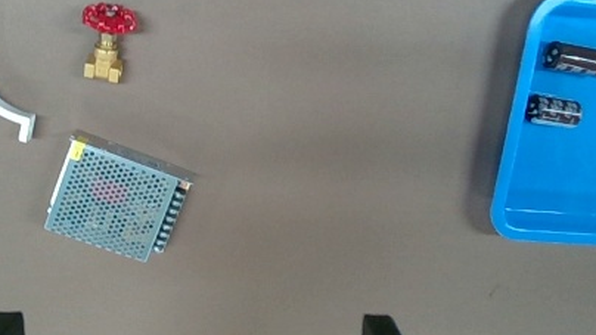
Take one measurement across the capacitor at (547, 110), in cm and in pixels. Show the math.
True size ≈ 5.5 cm
Opposite edges: (527, 107), (581, 115)
Apparent size = √((581 − 527)² + (115 − 107)²) = 55 px
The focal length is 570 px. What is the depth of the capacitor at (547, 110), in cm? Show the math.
Depth = focal length × true size ÷ apparent size = 570 × 5.5 ÷ 55 = 57.0 cm
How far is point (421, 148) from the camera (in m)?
0.617
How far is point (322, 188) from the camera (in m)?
0.622
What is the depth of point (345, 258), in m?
0.644
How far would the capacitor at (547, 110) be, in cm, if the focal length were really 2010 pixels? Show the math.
Depth = focal length × true size ÷ apparent size = 2010 × 5.5 ÷ 55 = 201.0 cm
